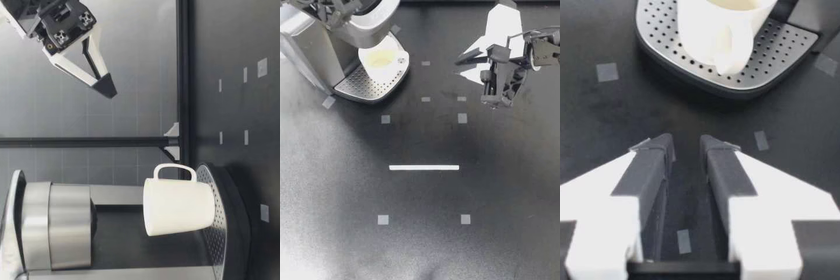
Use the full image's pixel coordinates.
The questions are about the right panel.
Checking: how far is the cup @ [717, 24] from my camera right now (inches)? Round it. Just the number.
11
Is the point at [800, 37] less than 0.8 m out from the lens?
yes
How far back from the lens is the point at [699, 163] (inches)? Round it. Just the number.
13
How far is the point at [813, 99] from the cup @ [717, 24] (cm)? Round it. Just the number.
15
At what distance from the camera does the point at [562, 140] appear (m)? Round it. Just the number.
0.33
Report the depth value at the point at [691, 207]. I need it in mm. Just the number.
325
